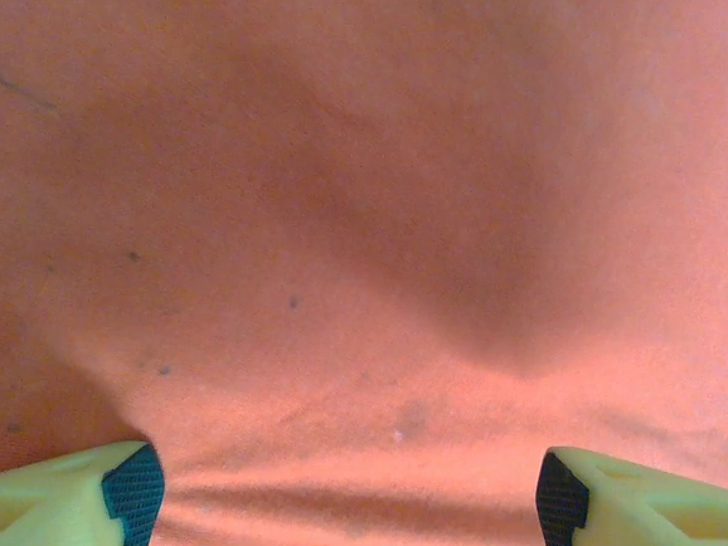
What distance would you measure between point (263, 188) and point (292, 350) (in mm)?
31

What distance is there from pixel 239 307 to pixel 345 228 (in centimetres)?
2.3

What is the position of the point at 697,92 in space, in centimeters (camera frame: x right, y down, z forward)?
(6.8, -3.7, 10.4)

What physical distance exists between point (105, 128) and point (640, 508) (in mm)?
93

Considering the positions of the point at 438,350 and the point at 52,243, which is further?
the point at 438,350

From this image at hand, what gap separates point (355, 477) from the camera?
0.11 meters

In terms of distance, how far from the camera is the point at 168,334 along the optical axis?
0.274 feet

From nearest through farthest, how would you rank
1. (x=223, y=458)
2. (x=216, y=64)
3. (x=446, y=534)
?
1. (x=216, y=64)
2. (x=223, y=458)
3. (x=446, y=534)

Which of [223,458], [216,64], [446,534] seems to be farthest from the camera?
[446,534]

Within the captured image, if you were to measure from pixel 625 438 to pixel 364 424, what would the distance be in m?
0.08

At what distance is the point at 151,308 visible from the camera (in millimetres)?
81

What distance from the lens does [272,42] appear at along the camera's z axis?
75 millimetres

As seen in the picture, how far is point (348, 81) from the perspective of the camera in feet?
0.26

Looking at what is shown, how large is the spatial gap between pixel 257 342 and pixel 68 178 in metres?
0.04

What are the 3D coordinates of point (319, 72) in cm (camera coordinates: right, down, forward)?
(-0.7, -3.2, 7.8)

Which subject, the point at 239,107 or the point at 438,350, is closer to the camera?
the point at 239,107

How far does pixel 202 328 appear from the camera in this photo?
3.36 inches

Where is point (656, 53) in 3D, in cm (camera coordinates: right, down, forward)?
(5.6, -4.2, 9.8)

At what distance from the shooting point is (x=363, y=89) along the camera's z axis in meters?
0.08

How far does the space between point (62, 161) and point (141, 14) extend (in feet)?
0.08

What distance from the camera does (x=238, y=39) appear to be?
0.239 ft

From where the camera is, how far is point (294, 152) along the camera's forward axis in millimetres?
81

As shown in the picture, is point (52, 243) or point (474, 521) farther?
point (474, 521)
